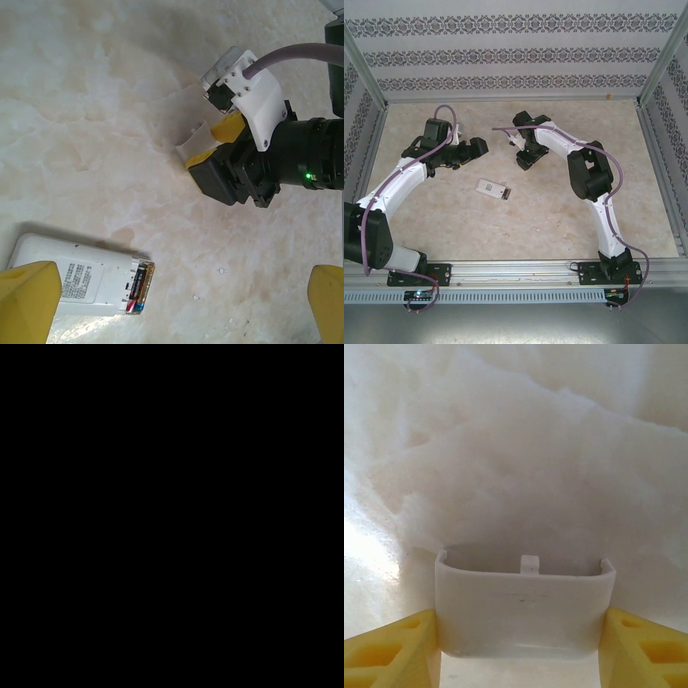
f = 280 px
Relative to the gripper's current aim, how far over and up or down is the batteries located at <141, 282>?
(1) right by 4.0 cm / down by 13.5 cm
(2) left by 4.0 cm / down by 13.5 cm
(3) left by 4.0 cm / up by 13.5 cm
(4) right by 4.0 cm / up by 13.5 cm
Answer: (2) left by 4.0 cm / down by 13.5 cm
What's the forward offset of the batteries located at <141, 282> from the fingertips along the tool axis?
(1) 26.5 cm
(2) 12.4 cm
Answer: (2) 12.4 cm
